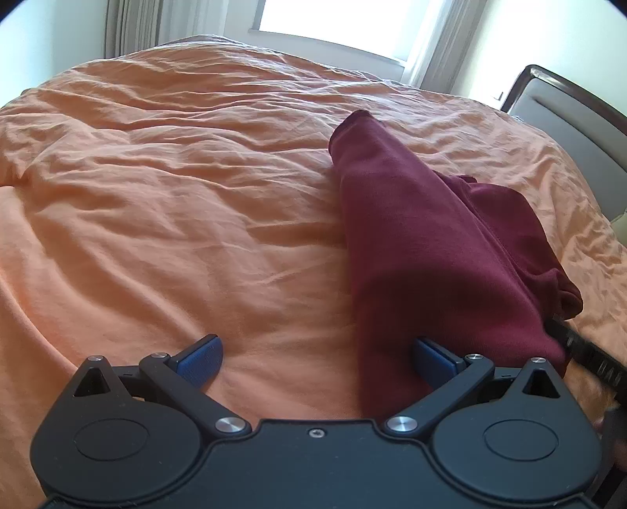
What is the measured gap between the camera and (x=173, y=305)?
0.491ft

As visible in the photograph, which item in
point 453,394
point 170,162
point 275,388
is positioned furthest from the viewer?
point 170,162

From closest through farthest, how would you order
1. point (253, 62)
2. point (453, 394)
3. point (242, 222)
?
point (453, 394) → point (242, 222) → point (253, 62)

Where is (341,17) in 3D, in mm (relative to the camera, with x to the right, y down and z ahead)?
(230, -2348, 1979)

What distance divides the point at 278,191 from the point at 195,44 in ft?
1.69

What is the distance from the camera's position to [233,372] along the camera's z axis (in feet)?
0.45

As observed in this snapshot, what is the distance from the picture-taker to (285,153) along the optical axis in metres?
0.30

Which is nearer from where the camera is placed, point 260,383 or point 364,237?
point 260,383

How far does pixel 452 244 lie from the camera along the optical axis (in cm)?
16.6

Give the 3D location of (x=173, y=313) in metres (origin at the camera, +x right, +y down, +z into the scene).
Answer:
(-0.078, 0.024, 0.144)

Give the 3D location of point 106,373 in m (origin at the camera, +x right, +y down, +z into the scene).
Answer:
(-0.069, 0.034, 0.073)

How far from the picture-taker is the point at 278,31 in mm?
1927

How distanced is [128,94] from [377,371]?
0.53 m

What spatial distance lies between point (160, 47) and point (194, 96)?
0.26 metres

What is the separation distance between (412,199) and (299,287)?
0.10 m

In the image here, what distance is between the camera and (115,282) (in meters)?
0.14

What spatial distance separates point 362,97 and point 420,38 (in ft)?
8.07

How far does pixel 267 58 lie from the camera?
1.715ft

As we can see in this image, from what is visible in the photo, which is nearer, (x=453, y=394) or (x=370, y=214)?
(x=453, y=394)

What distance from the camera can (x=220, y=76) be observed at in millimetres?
419

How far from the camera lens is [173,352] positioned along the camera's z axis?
5.11 inches

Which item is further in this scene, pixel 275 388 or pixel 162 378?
pixel 275 388

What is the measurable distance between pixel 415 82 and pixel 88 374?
296.3 centimetres
